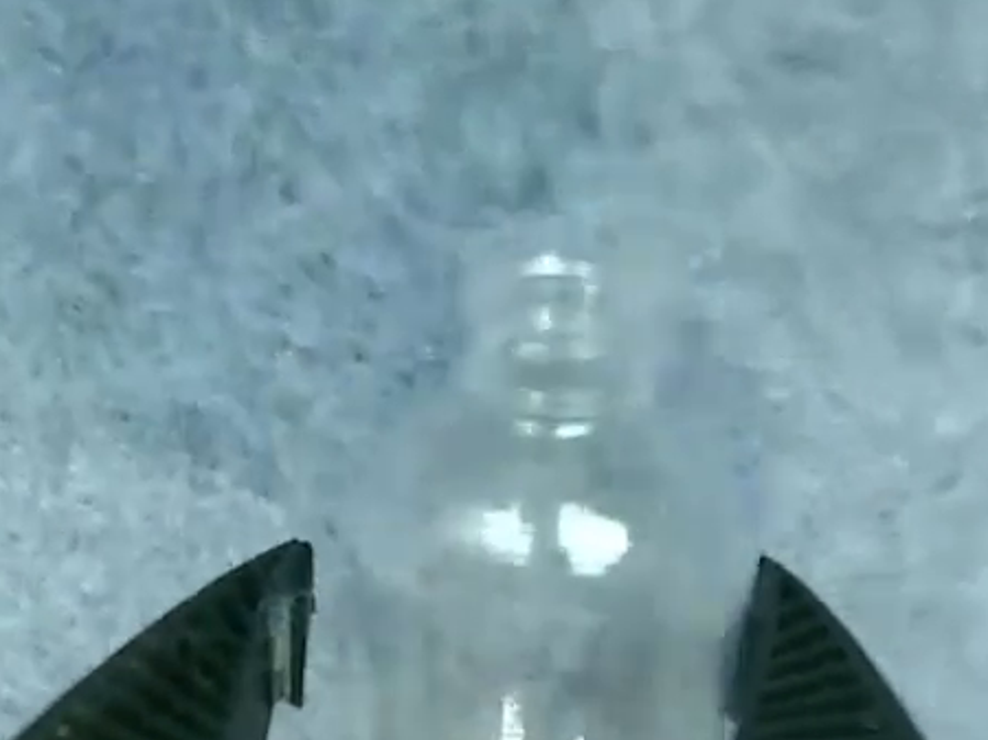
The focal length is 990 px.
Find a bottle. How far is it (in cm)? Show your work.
Position in the image: (552, 620)
Opposite edges: (372, 584), (710, 584)
Size in pixels = 710 - 372 = 338 px
Physical size: about 4.5 cm
Depth = focal length * physical size / size in pixels = 990 * 4.5 / 338 = 13.2 cm
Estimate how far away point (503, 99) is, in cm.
10.9
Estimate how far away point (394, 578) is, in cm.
13.6
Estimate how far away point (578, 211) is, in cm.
11.2
